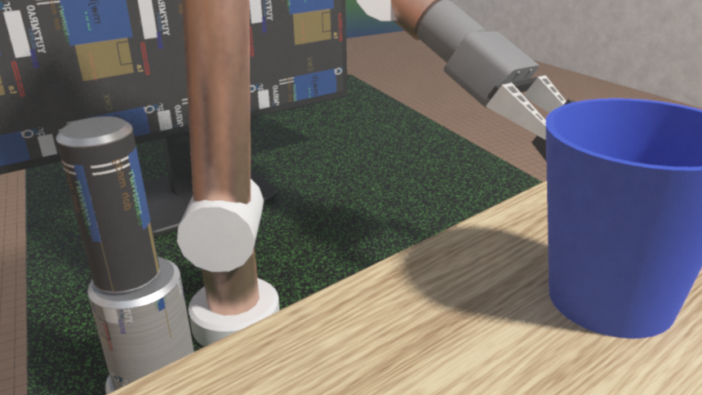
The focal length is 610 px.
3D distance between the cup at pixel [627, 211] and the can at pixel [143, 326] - 15.2 in
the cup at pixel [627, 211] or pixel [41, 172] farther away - pixel [41, 172]
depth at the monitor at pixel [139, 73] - 32.7 in
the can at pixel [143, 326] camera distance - 19.3 in
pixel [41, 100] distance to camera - 30.5 in
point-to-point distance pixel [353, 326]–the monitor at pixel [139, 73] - 26.0 in
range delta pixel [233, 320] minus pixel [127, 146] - 7.2 in
